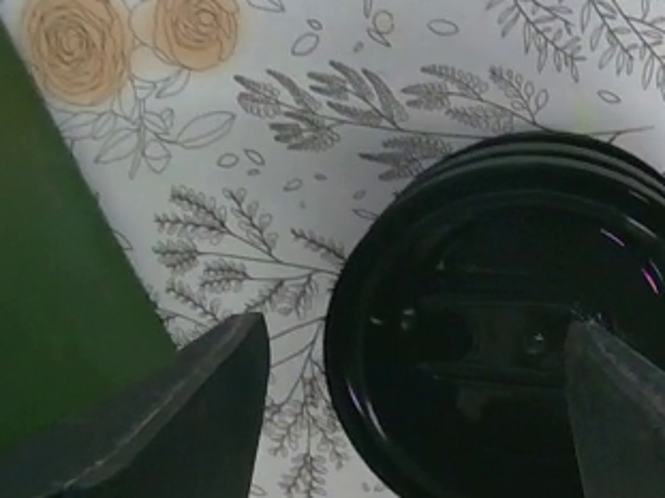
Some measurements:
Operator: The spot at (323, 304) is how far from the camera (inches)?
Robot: 10.0 in
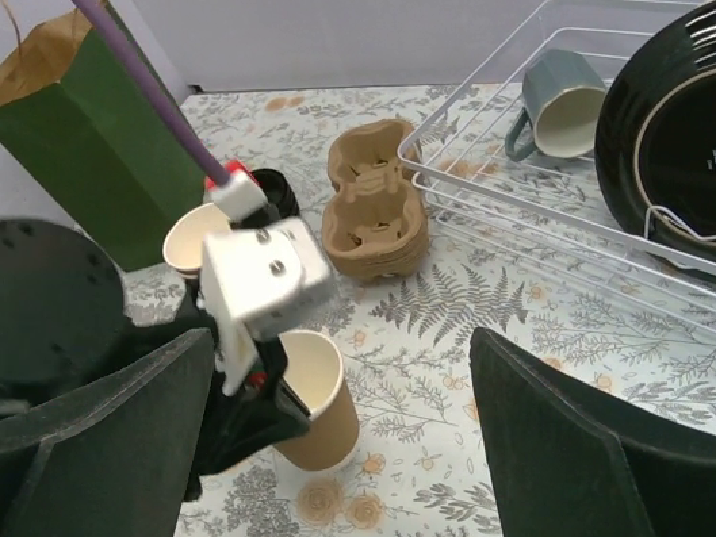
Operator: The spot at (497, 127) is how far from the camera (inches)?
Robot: 27.0 in
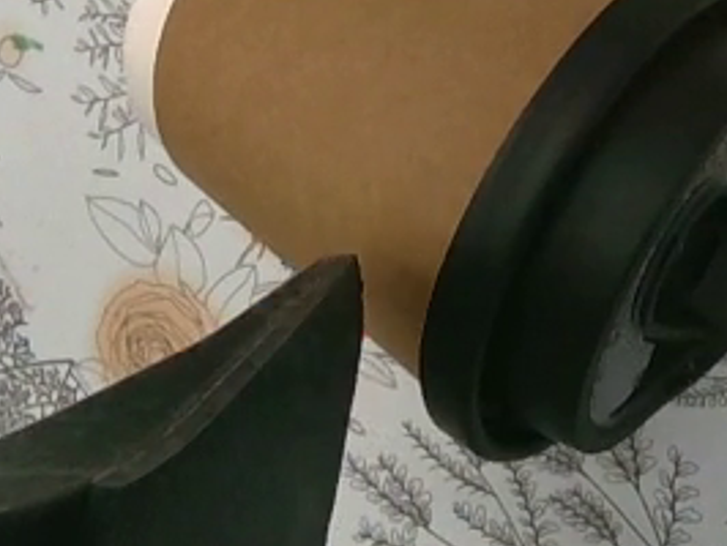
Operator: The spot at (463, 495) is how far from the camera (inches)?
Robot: 10.1 in
